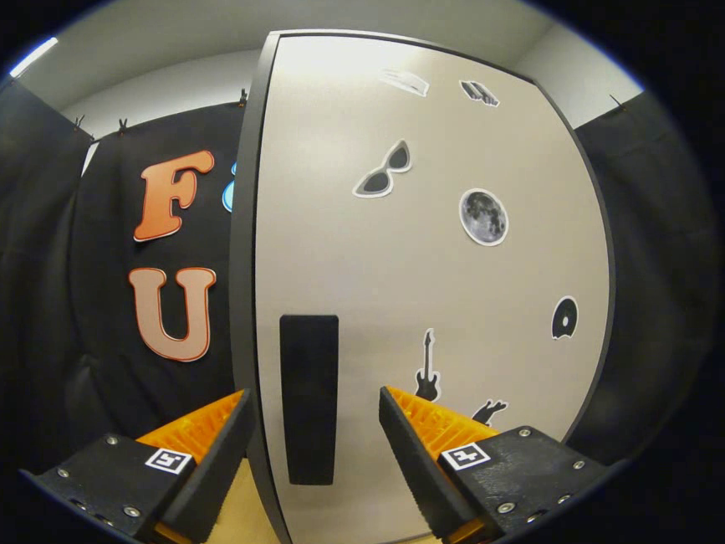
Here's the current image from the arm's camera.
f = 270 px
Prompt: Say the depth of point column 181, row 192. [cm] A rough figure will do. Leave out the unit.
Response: 66

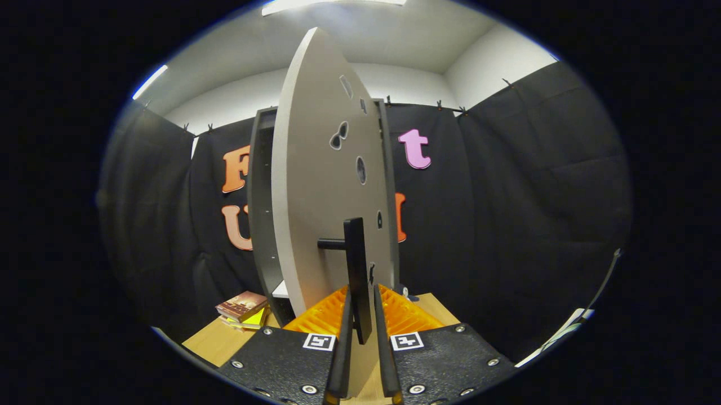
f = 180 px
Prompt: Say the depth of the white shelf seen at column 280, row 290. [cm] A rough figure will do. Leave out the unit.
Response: 45

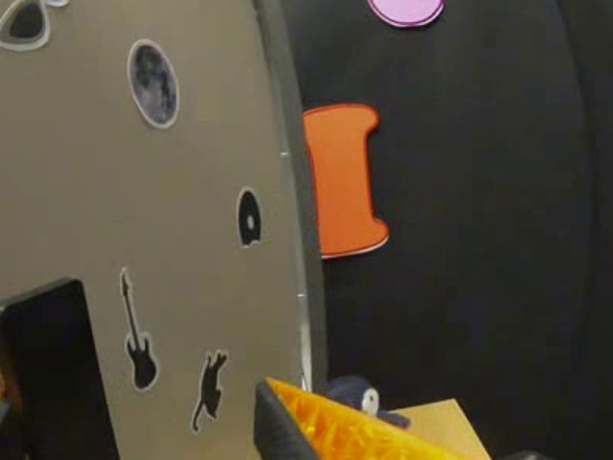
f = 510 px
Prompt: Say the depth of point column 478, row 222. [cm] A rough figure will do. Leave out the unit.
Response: 90

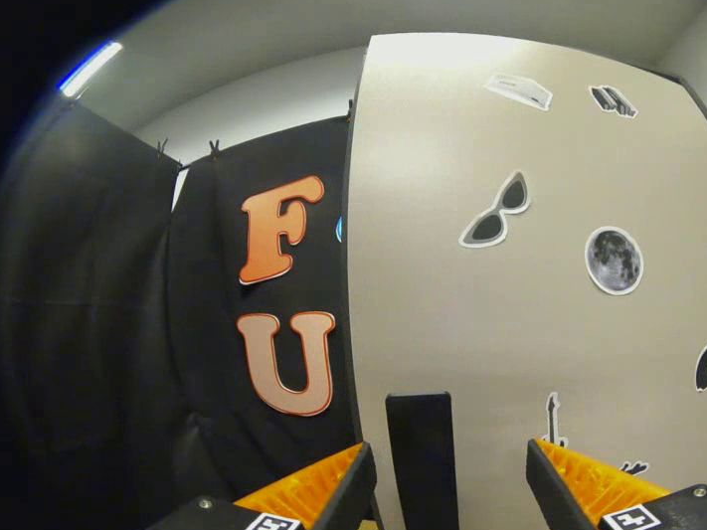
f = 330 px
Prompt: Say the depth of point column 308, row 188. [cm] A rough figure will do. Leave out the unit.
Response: 89

